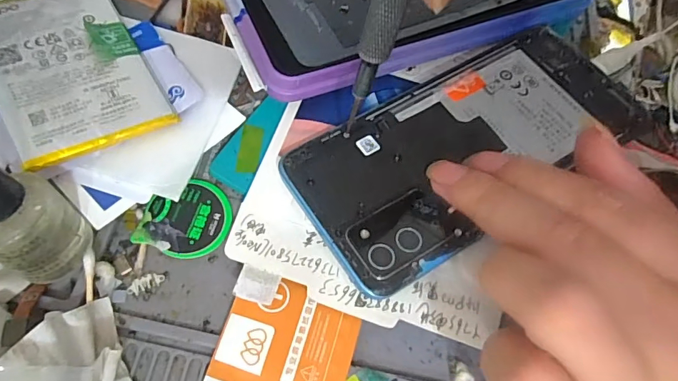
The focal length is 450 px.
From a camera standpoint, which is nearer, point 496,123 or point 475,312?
point 475,312

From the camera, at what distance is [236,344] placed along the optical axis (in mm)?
165

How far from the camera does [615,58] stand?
0.242 m

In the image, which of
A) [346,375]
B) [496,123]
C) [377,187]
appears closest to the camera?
[346,375]

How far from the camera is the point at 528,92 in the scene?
22.6 cm

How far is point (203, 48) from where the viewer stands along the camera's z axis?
0.213 metres

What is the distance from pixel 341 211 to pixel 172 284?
7.7 cm

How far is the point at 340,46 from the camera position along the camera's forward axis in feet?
0.718

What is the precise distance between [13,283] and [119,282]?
0.040 metres

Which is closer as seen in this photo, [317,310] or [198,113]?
[317,310]

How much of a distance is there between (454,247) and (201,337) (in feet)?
0.349

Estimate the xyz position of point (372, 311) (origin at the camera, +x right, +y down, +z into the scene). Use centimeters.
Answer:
(1.3, 4.7, 17.4)

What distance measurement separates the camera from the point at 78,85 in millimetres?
181

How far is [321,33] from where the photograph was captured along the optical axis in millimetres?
221

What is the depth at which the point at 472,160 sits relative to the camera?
0.641 feet

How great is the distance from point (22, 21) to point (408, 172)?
0.183m

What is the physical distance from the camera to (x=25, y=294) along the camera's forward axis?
0.165 metres

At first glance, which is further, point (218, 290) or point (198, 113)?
point (198, 113)

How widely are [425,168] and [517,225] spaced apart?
52 mm

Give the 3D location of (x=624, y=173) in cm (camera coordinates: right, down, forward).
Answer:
(9.8, -0.5, 16.7)

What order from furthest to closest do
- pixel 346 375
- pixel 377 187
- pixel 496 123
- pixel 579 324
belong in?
pixel 496 123 → pixel 377 187 → pixel 346 375 → pixel 579 324

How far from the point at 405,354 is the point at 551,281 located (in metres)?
0.069

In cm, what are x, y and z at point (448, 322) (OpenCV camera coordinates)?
(4.2, 5.2, 17.7)
